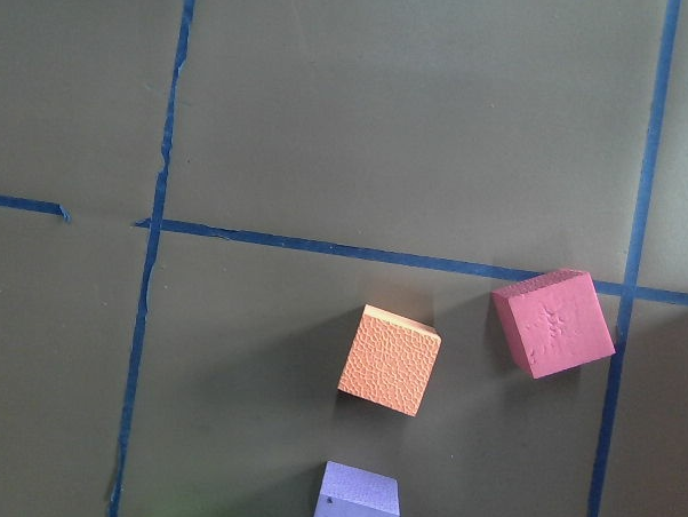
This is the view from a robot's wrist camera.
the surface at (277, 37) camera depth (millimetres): 447
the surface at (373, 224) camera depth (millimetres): 444
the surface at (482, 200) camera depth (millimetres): 437
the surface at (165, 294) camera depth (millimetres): 458
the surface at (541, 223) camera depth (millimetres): 434
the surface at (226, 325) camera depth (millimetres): 454
